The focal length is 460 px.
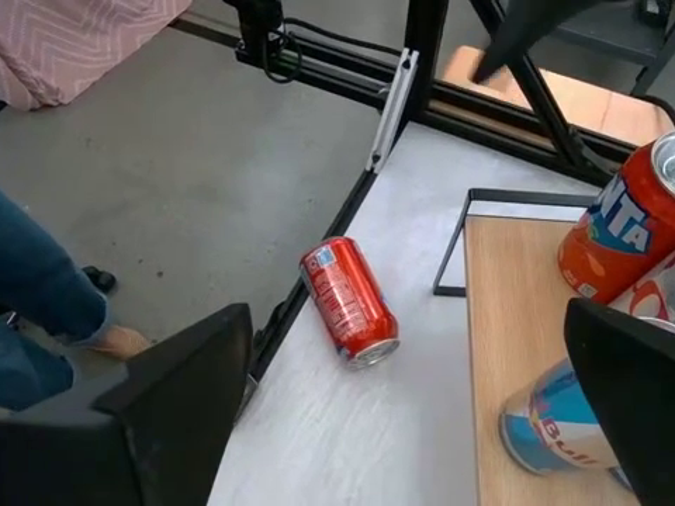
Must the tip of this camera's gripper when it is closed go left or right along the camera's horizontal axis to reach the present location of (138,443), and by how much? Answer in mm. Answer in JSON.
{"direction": "left", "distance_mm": 43}

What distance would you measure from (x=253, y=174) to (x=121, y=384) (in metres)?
1.62

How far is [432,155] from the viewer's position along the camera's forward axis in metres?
0.59

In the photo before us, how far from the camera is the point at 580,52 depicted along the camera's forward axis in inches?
74.44

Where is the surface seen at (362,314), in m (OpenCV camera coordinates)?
(0.023, 0.056, 0.414)

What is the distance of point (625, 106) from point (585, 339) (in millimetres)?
687

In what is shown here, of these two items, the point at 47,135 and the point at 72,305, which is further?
the point at 47,135

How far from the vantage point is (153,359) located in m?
0.07

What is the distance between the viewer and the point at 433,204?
55.5cm

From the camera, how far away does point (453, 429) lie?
0.42 meters

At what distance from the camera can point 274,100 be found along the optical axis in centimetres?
183.8

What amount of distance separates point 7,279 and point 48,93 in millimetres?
1294

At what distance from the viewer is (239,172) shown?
165.1cm

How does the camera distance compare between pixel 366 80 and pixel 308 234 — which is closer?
pixel 366 80

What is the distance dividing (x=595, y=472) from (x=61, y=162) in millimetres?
1931

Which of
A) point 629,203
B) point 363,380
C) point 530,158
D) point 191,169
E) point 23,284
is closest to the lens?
point 629,203

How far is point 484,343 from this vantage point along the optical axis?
314mm

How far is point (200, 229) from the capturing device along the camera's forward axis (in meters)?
1.53

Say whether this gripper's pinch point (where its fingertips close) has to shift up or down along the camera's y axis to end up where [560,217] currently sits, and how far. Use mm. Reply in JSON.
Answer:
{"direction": "up", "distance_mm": 47}

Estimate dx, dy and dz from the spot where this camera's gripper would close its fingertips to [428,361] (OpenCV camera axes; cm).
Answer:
(7.6, 9.3, 35.0)

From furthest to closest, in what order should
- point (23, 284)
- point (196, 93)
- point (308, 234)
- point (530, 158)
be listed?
point (196, 93), point (308, 234), point (23, 284), point (530, 158)

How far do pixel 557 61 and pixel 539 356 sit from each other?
1.97 m

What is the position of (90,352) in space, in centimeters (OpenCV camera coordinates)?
(-69.3, 28.0, 131.7)

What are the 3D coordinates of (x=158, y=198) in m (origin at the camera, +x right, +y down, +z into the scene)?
(-0.618, -0.188, 1.609)

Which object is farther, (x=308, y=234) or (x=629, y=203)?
(x=308, y=234)

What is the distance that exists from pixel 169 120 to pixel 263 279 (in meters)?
0.83

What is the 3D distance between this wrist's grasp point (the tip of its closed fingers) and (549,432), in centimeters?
15.5
